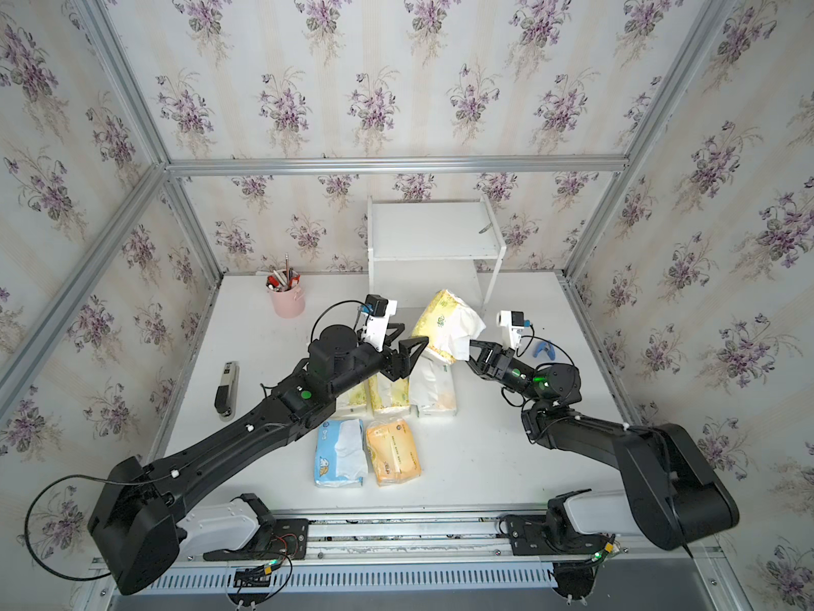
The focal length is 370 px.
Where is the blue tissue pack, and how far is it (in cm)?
(340, 456), 79.6 cm
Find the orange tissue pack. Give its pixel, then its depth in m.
(391, 443), 0.841 m
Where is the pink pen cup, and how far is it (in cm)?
(291, 302), 105.7 cm
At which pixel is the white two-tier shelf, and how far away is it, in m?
(420, 249), 0.807 m
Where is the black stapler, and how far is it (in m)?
(227, 400), 0.882 m
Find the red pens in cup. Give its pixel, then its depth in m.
(280, 281), 1.070 m
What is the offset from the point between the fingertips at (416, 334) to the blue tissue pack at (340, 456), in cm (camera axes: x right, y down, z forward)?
-15.5, 26.8, 8.9
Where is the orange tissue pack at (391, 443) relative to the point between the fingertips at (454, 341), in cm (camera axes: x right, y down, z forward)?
-12.0, 24.1, 11.1
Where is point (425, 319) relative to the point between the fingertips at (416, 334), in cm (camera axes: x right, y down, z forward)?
1.5, -2.8, -0.4
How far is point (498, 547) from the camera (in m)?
0.741
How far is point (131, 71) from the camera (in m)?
0.794
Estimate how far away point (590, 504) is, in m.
0.587
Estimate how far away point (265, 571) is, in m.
0.709
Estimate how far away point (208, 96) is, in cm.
85.1
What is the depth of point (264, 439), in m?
0.493
